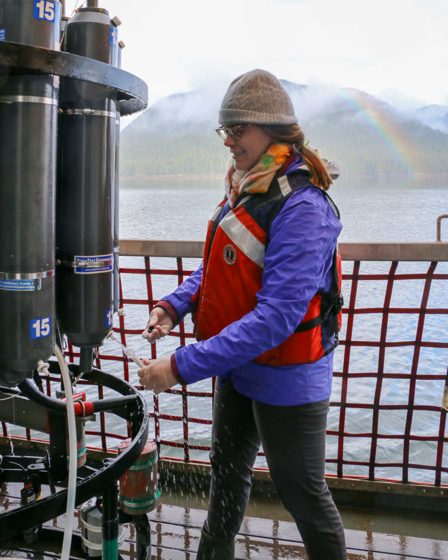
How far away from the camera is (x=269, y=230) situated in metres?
1.24

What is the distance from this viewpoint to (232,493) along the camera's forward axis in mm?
1530

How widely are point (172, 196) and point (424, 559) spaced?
4821 mm

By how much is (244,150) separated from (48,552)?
1.58m

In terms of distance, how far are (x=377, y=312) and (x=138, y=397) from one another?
47.0 inches

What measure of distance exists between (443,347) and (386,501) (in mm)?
698

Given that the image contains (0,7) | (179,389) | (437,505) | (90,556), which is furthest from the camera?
(179,389)

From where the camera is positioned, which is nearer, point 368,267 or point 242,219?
point 242,219

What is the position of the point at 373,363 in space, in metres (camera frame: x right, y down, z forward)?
(1.04, 0.58, 3.58)

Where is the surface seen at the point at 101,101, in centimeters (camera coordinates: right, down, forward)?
(-26, -38, 109)

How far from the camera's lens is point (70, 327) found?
116 cm

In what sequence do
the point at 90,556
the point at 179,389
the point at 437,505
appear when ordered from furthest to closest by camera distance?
the point at 179,389 > the point at 437,505 > the point at 90,556

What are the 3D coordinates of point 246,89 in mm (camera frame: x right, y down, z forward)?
(54, -465, 1252)

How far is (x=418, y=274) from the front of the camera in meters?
2.17

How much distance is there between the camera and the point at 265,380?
1329 millimetres

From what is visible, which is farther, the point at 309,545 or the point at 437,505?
the point at 437,505

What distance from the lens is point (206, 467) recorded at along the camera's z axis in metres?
2.34

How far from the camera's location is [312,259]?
1.19 m

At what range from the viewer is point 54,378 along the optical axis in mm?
2334

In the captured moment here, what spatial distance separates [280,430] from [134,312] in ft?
5.43

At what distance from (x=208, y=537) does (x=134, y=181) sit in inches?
106

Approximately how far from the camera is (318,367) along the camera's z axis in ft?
4.39

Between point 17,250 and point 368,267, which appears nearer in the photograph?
point 17,250
